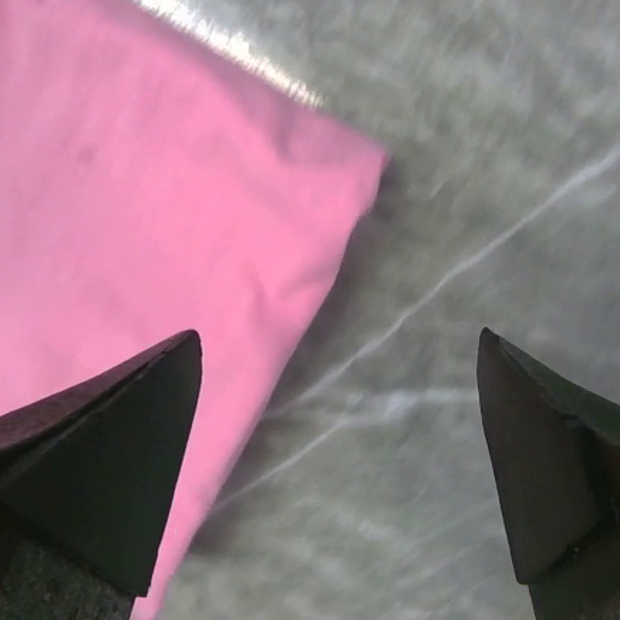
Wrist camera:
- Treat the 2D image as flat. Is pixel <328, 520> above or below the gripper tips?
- Below.
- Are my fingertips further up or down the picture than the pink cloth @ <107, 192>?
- Down.
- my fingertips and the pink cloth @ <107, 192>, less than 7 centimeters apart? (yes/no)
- No.
